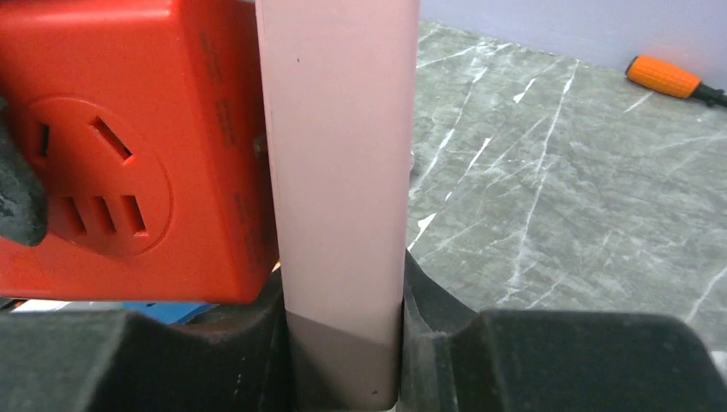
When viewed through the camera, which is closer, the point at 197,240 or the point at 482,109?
the point at 197,240

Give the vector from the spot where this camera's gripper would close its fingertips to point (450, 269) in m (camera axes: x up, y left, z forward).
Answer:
(-0.039, -0.076, 0.178)

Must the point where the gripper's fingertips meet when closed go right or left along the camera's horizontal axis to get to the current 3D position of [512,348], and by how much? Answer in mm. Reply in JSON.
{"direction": "right", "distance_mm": 19}

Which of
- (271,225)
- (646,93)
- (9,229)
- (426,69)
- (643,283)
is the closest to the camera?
(9,229)

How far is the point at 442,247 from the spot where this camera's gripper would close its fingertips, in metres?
0.21

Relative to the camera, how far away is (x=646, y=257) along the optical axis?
1.000ft

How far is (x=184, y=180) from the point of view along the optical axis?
0.215 feet

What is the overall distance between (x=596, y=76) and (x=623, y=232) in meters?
0.20

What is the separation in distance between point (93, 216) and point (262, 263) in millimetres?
33

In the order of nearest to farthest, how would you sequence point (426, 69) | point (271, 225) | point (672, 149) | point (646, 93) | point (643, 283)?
1. point (271, 225)
2. point (643, 283)
3. point (672, 149)
4. point (646, 93)
5. point (426, 69)

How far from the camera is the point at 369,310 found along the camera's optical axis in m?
0.09

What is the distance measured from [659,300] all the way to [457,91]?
0.29m

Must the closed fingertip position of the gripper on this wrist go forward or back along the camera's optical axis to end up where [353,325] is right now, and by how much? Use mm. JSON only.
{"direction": "back", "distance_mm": 62}

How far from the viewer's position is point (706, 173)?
33.7cm

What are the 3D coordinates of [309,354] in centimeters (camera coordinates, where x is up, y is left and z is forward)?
(-3.7, 1.5, 9.1)

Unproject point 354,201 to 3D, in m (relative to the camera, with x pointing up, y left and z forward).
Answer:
(0.001, 0.003, 0.076)

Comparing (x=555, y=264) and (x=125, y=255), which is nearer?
(x=125, y=255)

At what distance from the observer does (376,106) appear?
0.07 m

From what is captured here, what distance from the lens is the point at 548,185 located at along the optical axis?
1.172 ft

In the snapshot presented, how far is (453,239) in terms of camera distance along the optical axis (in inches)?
13.52

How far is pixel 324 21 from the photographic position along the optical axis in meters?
0.06

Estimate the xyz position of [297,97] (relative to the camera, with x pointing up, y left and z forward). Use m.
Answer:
(0.020, 0.013, 0.068)

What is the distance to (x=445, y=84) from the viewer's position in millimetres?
459

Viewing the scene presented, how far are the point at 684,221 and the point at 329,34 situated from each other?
0.38 metres

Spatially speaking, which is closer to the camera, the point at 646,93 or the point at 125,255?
the point at 125,255
